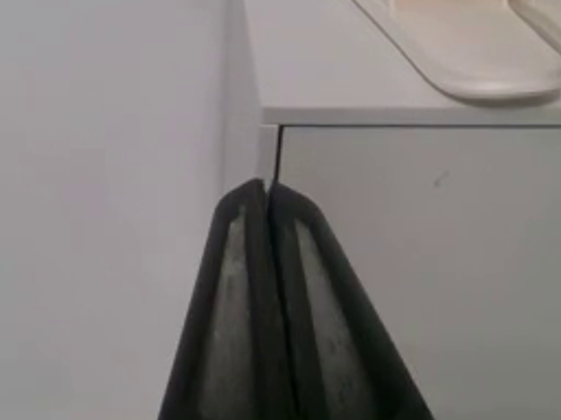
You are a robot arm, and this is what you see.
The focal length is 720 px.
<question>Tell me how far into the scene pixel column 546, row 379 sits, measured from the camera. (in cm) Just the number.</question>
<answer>42.3</answer>
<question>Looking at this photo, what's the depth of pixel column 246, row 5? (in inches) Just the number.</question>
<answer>14.0</answer>
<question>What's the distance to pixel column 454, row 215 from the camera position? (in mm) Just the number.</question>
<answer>330</answer>
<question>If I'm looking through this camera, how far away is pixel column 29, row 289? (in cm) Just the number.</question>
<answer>63.8</answer>
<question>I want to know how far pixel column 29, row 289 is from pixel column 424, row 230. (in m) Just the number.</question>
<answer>0.429</answer>
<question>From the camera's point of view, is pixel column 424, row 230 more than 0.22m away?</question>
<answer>yes</answer>
